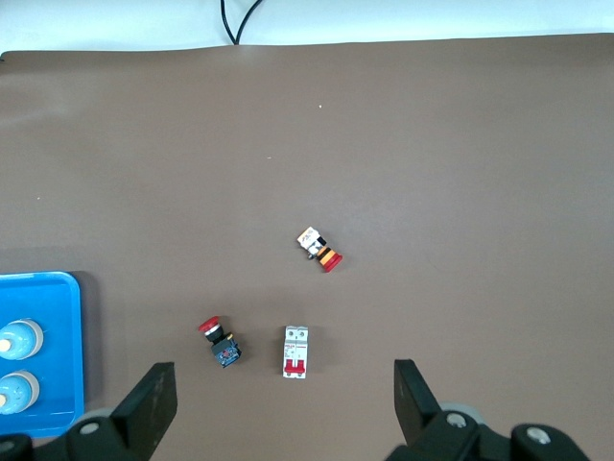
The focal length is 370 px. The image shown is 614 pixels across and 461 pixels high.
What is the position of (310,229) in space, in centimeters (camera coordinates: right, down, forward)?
(0.2, -0.5, 61.7)

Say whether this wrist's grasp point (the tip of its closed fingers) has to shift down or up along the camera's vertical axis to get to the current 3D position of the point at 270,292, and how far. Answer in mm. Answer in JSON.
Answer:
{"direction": "down", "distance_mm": 43}

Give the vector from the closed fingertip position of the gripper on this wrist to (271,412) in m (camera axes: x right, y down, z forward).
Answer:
(-0.054, 0.245, 0.461)

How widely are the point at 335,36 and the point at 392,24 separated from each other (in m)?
0.104

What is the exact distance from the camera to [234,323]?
24.83 inches

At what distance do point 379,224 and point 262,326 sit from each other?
0.870 ft

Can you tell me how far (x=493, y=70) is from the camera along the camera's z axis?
656 millimetres

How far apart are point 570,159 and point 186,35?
712 millimetres

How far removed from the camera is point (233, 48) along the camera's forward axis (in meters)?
0.654

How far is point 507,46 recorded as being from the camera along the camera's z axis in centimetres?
65.9

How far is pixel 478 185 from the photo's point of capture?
0.647 metres

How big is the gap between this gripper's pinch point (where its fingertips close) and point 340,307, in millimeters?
480

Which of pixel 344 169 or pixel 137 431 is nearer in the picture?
pixel 137 431

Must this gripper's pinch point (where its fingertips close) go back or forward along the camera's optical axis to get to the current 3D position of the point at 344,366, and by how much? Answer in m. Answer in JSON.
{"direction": "forward", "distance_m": 0.466}

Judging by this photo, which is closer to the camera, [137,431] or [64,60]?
[137,431]

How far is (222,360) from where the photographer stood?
59.7 cm

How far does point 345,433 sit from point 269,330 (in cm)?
21.7

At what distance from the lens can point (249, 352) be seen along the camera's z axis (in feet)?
2.062

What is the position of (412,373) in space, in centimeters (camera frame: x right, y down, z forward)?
(3.7, 5.0, 13.2)

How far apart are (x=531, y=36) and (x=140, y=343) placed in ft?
2.870

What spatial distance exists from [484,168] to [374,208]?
208mm

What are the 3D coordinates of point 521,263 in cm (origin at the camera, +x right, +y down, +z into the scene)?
(36.9, 5.5, 64.1)

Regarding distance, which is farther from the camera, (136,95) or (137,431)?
(136,95)

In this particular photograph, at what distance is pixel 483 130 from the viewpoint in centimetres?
65.1

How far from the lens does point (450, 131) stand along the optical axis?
65.1 cm
